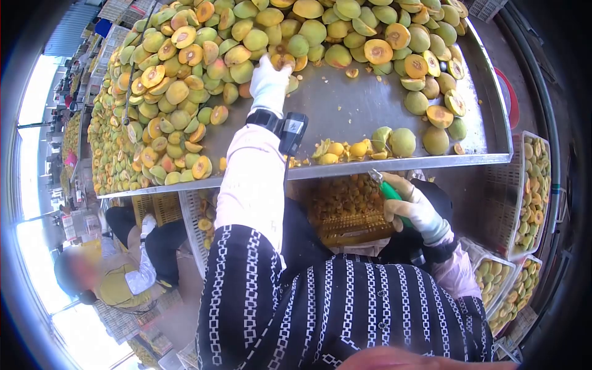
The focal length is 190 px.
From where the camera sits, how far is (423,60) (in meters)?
0.255

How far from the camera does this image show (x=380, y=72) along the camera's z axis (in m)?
0.333

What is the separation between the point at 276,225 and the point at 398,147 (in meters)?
0.275

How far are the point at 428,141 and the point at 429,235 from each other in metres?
0.190

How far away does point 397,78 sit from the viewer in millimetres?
326

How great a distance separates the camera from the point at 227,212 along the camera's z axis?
0.735 feet

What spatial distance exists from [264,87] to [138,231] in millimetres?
1337

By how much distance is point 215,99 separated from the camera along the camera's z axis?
1.594 ft

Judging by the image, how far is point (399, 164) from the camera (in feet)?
1.010

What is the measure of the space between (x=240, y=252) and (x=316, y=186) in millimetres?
618

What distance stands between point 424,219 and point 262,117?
0.312 metres

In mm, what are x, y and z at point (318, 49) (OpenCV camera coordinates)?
(58, -319, 355)

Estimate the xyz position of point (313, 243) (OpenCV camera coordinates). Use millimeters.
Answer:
(51, 145, 461)

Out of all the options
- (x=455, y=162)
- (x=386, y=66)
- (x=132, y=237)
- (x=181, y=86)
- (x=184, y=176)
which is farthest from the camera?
(x=132, y=237)

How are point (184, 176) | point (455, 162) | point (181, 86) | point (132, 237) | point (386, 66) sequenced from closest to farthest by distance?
point (455, 162), point (386, 66), point (181, 86), point (184, 176), point (132, 237)

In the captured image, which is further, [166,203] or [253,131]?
[166,203]

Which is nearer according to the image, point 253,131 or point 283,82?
point 253,131

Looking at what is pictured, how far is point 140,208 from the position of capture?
1.011m

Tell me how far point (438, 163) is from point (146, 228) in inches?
48.40

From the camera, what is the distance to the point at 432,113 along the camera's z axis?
29.3 cm

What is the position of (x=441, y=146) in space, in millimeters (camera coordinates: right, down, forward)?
(308, -82, 299)

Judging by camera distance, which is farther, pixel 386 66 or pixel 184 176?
pixel 184 176

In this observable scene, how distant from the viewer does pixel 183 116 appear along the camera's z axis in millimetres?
425
